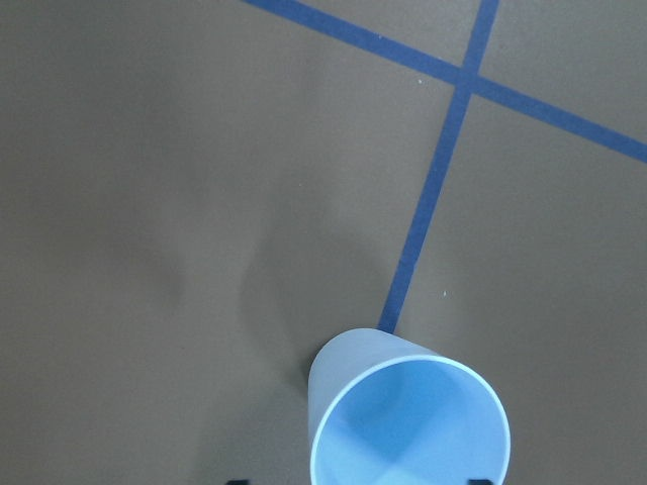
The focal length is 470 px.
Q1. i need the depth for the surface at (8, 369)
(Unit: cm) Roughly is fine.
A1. Maybe 22 centimetres.

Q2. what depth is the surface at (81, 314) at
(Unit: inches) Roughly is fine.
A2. I'd say 9 inches.

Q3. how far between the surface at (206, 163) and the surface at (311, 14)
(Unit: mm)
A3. ~91 millimetres

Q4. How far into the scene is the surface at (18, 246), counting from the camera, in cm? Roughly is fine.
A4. It's roughly 22 centimetres from the lens.

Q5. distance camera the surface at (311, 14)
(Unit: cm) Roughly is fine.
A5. Roughly 23 centimetres.

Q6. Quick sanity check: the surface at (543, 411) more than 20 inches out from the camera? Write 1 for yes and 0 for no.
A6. 0

